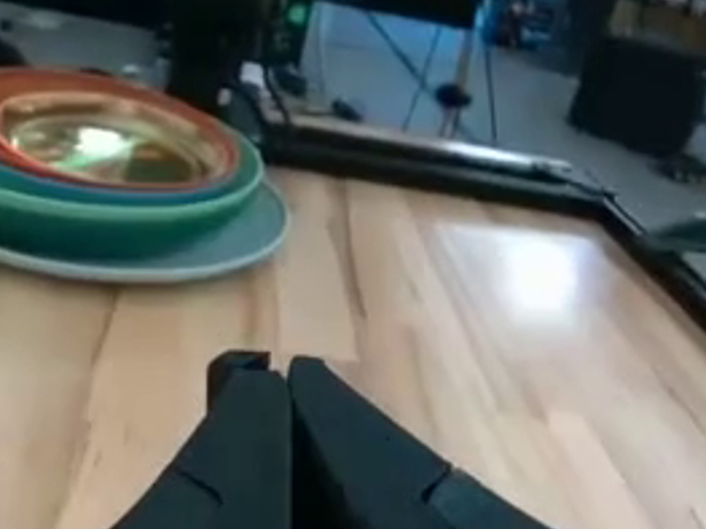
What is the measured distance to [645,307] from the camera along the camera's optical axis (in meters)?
0.631

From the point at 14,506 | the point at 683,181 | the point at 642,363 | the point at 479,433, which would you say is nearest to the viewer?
the point at 14,506

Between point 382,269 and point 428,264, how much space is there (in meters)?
0.042

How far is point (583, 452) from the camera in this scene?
1.457 ft

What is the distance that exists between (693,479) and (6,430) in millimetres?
321

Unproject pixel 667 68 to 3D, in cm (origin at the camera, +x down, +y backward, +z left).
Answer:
(-91.8, -431.9, -143.8)

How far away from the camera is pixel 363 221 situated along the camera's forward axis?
2.171ft

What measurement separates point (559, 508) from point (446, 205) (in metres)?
0.374

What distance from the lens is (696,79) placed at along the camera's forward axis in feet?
14.080

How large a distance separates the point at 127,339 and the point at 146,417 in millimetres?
65

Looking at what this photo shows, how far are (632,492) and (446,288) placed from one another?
19.3cm

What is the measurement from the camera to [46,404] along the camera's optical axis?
368 millimetres

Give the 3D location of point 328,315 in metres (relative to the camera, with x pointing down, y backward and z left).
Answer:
(0.029, -0.511, 0.016)

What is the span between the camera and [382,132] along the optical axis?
34.02 inches

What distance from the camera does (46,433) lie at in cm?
35.2

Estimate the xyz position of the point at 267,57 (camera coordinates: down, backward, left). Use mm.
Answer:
(-176, -737, 75)

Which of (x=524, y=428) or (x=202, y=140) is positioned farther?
(x=202, y=140)

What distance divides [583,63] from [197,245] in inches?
178.73

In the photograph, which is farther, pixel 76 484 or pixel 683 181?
pixel 683 181

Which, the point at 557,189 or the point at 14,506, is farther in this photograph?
the point at 557,189

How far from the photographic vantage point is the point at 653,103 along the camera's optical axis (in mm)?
4382

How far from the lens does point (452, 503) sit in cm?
7.1

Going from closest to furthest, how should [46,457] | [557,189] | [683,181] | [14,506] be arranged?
[14,506]
[46,457]
[557,189]
[683,181]
